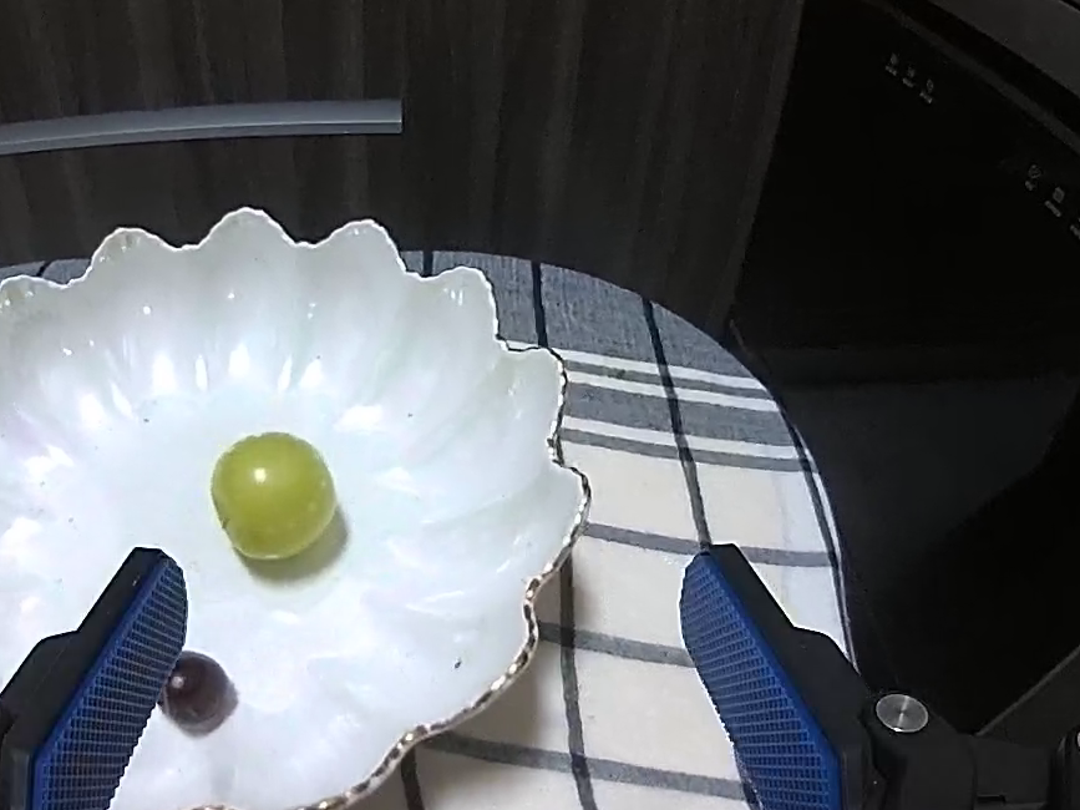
**Question:** Which way, right or left, should the green fruit at (272, 482) be shifted to be centred horizontally in the image?
**Answer:** Right.

**Question:** Is the green fruit at (272, 482) narrow enough to grasp if the fingers open to 2.2in?
**Answer:** Yes.

**Question:** can you tell me if the green fruit at (272, 482) is down or up from the dark grape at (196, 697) in the picture?
**Answer:** Up.

